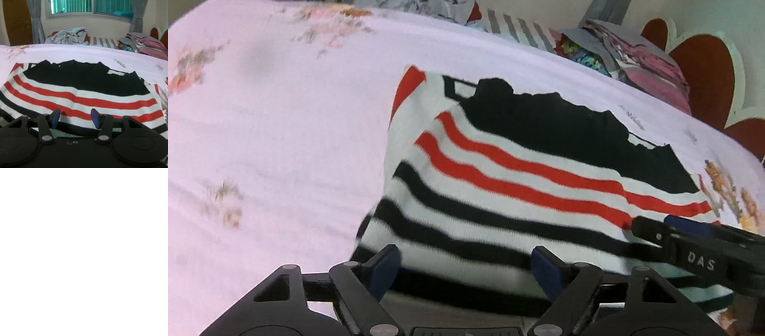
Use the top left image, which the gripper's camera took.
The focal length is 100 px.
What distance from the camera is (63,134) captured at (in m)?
0.141

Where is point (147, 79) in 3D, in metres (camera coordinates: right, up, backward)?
(0.223, 0.019, -0.283)

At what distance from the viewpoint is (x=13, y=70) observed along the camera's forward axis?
0.853ft

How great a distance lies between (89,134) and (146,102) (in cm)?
15.0

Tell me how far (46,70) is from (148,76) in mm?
352

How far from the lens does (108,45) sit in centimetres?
128.5

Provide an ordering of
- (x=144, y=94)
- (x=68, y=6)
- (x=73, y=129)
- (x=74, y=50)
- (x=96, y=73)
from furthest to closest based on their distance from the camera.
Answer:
(x=68, y=6)
(x=74, y=50)
(x=96, y=73)
(x=144, y=94)
(x=73, y=129)

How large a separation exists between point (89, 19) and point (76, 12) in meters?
0.283

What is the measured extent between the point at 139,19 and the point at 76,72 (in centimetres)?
176.6

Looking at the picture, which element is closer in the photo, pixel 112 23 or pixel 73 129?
pixel 73 129

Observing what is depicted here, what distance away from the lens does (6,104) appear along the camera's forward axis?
0.175 m

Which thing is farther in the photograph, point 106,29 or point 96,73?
point 106,29

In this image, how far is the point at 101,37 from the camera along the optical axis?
5.137 feet

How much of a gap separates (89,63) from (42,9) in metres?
1.818

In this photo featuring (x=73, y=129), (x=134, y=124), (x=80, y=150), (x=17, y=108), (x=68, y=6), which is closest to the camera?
(x=80, y=150)

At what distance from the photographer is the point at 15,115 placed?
15.8 centimetres

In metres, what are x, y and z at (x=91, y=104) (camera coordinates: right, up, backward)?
(0.015, -0.041, -0.191)

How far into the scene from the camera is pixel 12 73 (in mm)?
253

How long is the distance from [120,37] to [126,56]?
4.738 feet

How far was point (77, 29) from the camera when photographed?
4.069ft

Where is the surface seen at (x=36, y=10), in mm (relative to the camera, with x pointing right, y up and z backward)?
(-803, 1341, -1192)

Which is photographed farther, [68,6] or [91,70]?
[68,6]

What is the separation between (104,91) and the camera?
0.727 ft
